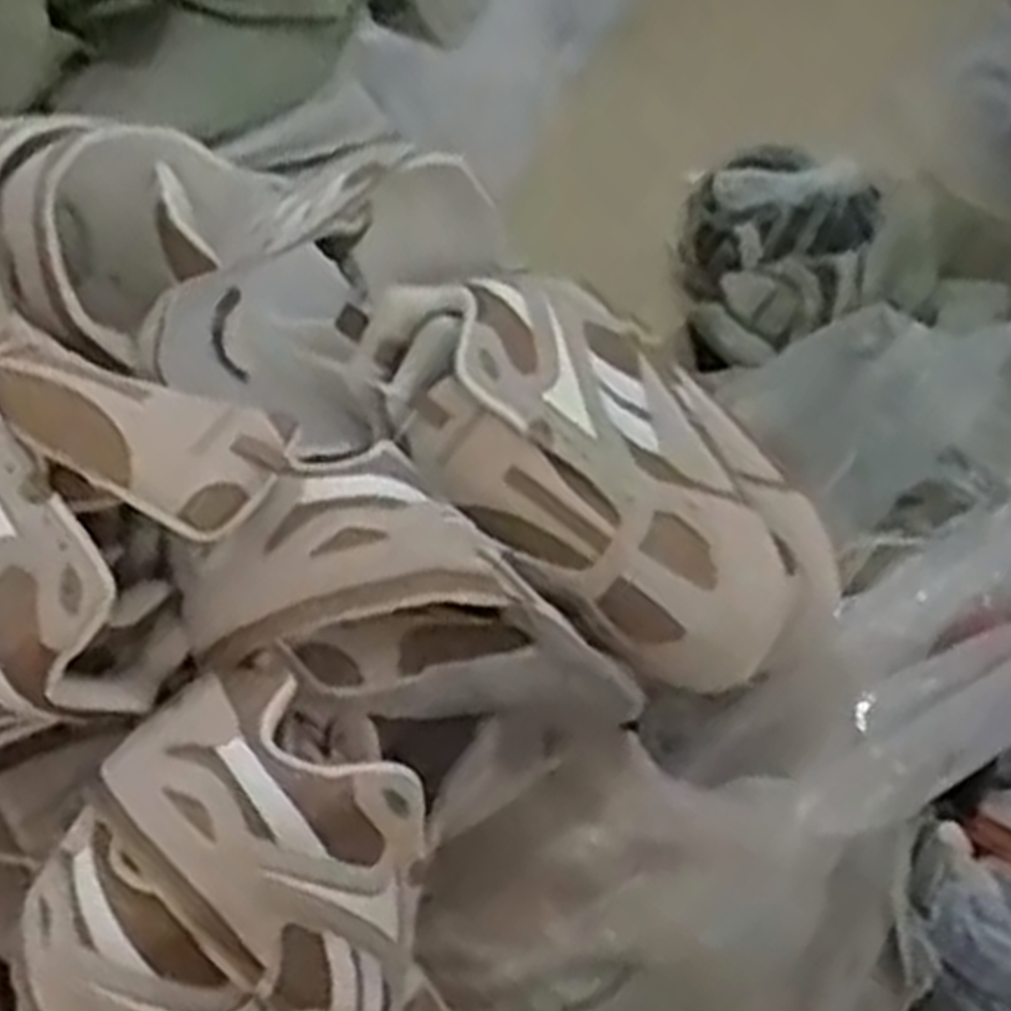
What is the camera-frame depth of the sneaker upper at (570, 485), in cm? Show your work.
Edges: (389, 284), (777, 663)
True size across the line of sight ≈ 29.9 cm
Size in the image = sqrt((777 - 389)^2 + (663 - 284)^2) = 542 px
Focal length ≈ 1410 px
Depth = focal length * true size / size in the image = 1410 * 29.9 / 542 = 77.8 cm
